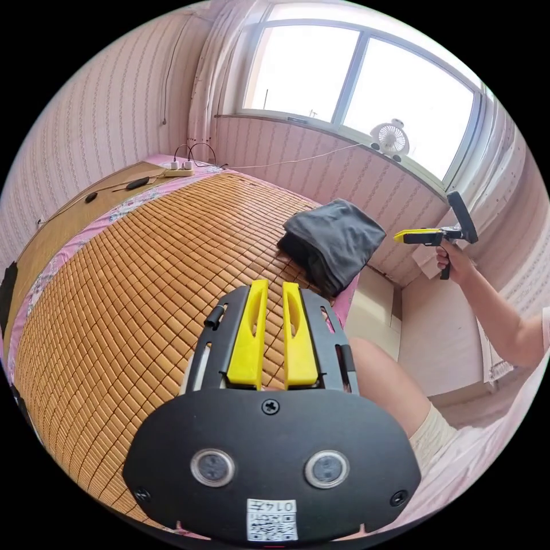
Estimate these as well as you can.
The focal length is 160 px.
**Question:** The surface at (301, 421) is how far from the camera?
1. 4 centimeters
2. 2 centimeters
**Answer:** 1

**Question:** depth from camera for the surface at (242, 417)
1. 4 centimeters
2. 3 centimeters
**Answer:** 1

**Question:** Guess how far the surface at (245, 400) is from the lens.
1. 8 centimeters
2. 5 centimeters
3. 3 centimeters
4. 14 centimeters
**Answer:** 2

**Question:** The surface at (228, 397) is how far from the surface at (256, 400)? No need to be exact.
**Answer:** 1 centimeter

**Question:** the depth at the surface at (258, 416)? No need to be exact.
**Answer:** 4 centimeters

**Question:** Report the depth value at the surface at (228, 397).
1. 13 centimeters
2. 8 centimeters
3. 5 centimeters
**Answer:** 3

